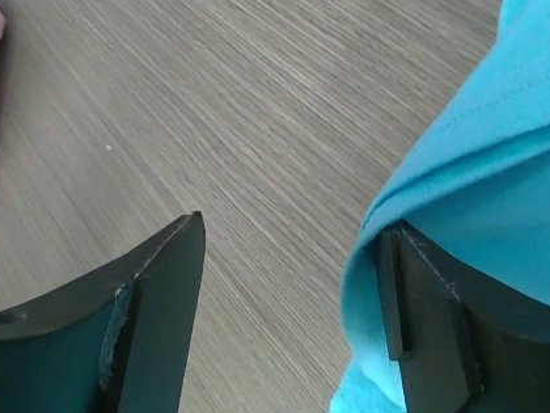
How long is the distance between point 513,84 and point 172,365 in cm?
11.7

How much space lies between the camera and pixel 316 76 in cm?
21.4

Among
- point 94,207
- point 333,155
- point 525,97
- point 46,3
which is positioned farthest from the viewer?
point 46,3

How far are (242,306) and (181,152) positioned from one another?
8.7 cm

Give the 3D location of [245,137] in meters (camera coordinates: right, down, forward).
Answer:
(-0.014, -0.033, 0.243)

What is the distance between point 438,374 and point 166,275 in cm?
5.8

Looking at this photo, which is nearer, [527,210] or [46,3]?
[527,210]

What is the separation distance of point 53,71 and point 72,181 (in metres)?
0.082

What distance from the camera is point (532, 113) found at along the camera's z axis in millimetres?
138

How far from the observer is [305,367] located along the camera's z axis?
0.229m

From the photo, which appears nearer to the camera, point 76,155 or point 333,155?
point 333,155

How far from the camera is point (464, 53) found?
172 mm

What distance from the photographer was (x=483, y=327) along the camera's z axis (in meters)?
0.069

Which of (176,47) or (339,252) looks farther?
(176,47)

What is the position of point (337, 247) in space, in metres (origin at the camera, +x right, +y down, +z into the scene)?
(0.026, 0.017, 0.213)

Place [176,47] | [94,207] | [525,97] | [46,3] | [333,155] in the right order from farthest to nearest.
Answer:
1. [46,3]
2. [94,207]
3. [176,47]
4. [333,155]
5. [525,97]

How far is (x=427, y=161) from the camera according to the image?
141 mm

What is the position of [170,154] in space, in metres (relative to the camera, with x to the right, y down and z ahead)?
(-0.056, -0.029, 0.280)

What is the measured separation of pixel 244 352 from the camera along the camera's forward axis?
253 mm

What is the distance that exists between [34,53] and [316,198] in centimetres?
27.4

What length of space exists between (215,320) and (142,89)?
13.6 centimetres

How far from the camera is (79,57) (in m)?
0.336

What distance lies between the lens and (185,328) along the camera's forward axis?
12.9 centimetres
